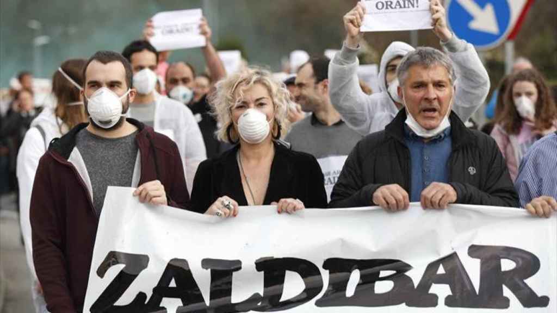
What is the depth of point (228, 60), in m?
26.297
